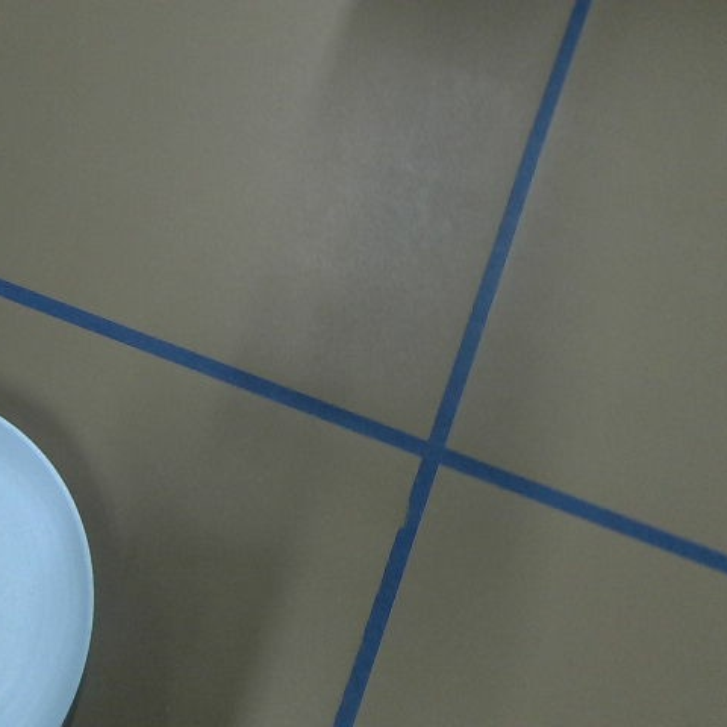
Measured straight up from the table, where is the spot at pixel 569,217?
It's 0.0 in up.
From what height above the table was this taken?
It's 15.6 in up.
